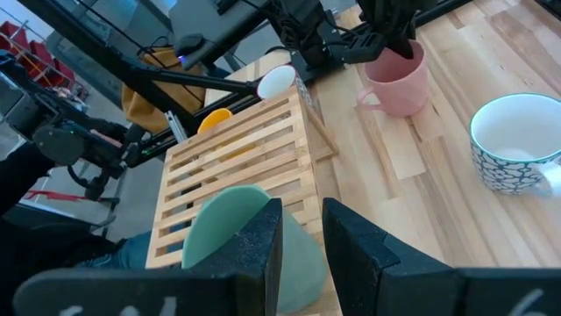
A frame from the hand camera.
<question>Would the left-right distance between the pink mug at (398, 86) and the green mug at (232, 207) start shrinking if the pink mug at (398, 86) rolled toward the left of the picture?</question>
<answer>yes</answer>
<question>For a person standing opposite the camera and facing it, which side of the blue-patterned mug at (514, 127) is the pink mug at (398, 86) on from their point of view, right or left?</question>
<answer>right</answer>
<question>Which side of the green mug at (232, 207) is the inner side, facing the blue-patterned mug at (514, 127), in the image, left or right?</question>
<answer>right</answer>
